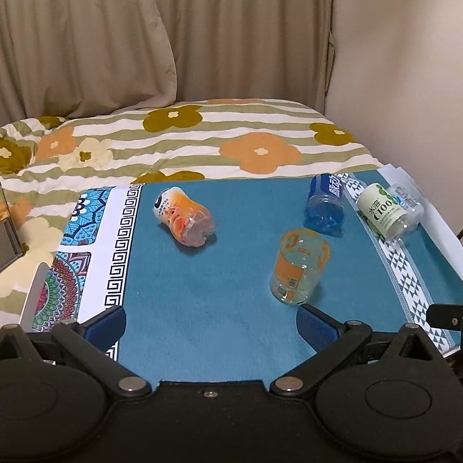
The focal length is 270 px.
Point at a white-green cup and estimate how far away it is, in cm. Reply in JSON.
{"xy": [384, 214], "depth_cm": 36.1}
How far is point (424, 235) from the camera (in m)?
0.380
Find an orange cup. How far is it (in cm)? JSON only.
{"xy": [186, 221], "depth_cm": 34.6}
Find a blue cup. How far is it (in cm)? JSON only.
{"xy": [325, 205], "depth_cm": 36.5}
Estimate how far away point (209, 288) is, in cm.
34.3
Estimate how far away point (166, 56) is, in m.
1.031
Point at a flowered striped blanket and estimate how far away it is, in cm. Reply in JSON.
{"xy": [181, 139], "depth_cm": 95.9}
